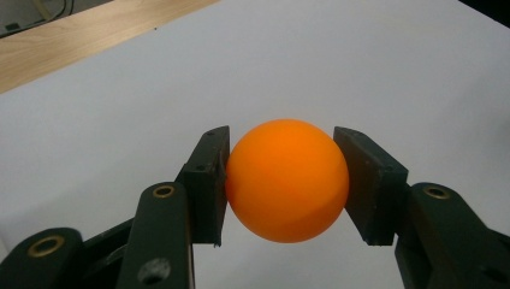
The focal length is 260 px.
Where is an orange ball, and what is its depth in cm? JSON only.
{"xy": [288, 183], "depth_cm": 7.9}
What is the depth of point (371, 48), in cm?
32.0
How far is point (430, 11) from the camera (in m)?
0.370
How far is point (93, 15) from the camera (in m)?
0.329
